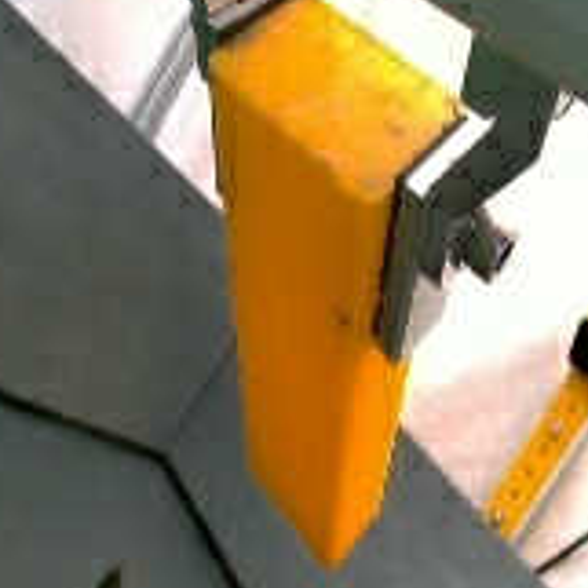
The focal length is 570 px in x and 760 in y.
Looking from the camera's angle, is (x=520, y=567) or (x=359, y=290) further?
(x=520, y=567)

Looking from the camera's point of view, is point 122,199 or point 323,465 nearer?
point 323,465

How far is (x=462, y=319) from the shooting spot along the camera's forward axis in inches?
25.44

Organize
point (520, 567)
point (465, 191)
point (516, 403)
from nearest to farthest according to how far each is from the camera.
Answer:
point (465, 191) < point (520, 567) < point (516, 403)

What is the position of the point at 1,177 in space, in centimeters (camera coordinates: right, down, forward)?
(-20.0, -6.0, 39.2)

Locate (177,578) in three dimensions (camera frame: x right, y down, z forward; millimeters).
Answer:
(-80, 146, 379)

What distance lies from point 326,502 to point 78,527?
0.703 ft

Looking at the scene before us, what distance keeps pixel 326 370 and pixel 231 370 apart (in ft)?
1.396

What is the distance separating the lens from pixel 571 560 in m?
0.523

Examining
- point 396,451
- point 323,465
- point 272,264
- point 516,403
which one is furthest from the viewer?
point 516,403

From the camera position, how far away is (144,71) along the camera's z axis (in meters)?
1.030

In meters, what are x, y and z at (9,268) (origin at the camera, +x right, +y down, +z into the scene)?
(-0.194, -0.013, 0.387)

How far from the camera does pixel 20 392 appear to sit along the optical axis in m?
0.383

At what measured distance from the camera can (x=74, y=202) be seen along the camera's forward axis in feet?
1.451

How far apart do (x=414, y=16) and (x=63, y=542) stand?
0.725 meters

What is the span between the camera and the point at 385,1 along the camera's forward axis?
87.1 centimetres

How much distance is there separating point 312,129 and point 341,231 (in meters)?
0.016

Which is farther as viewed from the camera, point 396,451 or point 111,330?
point 396,451

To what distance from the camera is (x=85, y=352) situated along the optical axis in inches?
17.09

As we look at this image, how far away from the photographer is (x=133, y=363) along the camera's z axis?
473mm

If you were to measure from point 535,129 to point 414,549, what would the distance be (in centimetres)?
40.2

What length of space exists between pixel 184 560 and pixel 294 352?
291 mm

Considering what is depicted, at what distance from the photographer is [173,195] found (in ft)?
1.778
